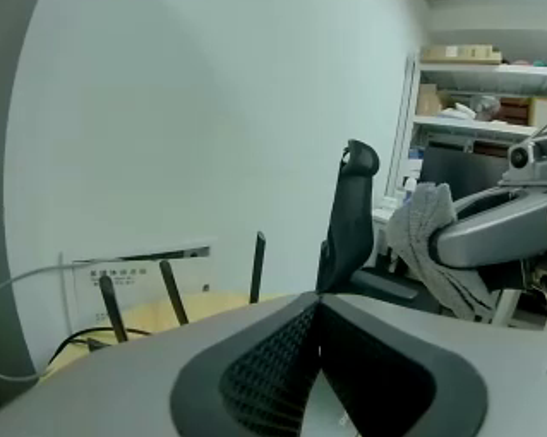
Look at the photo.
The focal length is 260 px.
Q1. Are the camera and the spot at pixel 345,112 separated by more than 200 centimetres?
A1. no

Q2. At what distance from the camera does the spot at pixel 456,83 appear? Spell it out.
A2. one hundred fifty centimetres

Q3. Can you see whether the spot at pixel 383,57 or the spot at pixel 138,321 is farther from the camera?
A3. the spot at pixel 383,57

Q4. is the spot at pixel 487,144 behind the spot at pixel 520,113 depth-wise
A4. yes

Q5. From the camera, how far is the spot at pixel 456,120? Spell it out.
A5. one hundred forty centimetres

